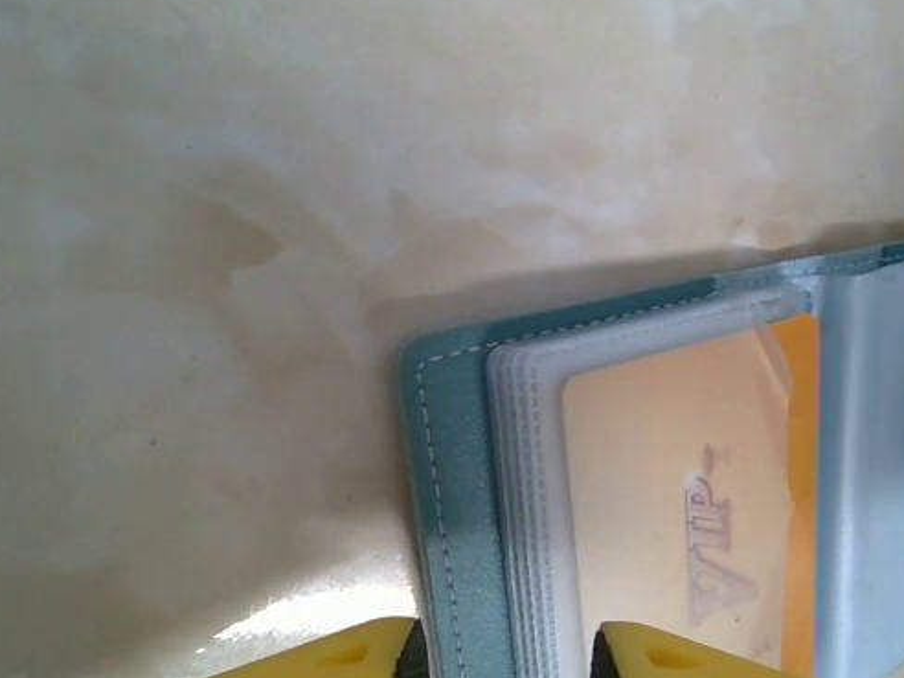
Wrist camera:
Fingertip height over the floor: 25 millimeters
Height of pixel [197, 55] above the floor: 0 millimeters
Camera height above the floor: 98 millimeters
